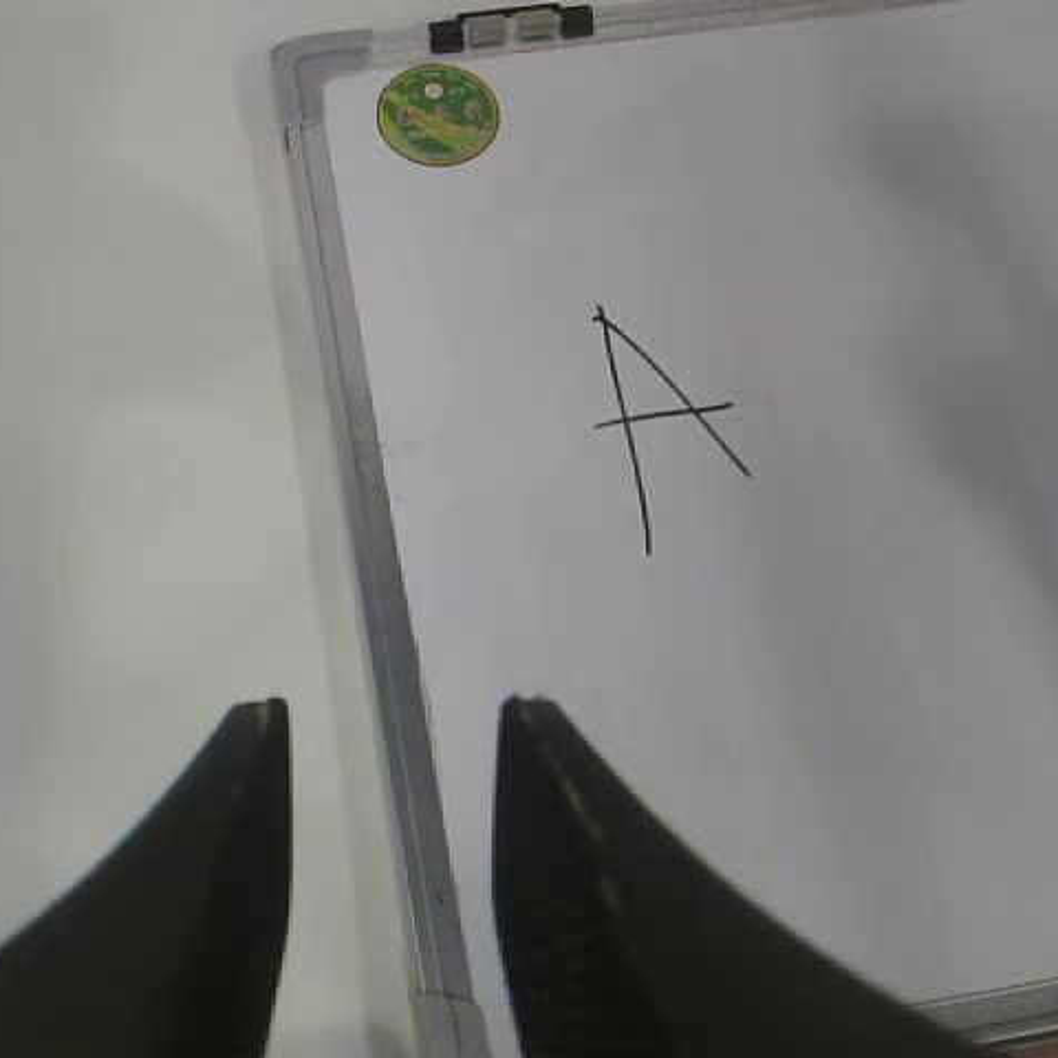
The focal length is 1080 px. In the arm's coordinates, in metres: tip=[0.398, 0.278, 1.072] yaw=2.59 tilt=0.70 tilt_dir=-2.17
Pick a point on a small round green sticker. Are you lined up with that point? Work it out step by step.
Small round green sticker: at (439, 115)
Where the gripper would land, going straight down: (352, 854)
Error right in the picture ≈ 0.036 m
Error up in the picture ≈ 0.318 m
Picture right, in the arm's axes = (cos(yaw), sin(yaw)) = (cos(2.59), sin(2.59)) = (-0.852, 0.524)
Picture up, in the arm's axes = (-sin(yaw), cos(yaw)) = (-0.524, -0.852)
Move = error right × picture right + error up × picture up = 0.036 × (-0.852, 0.524) + 0.318 × (-0.524, -0.852) = (-0.197, -0.252) m
New position = tip + move = (0.398, 0.278) + (-0.197, -0.252) = (0.201, 0.026) m
Length of the move = √((-0.197)² + (-0.252)²) = 0.320 m
Lined up (within 0.02 m)? 0.320 ≥ 0.02, so no
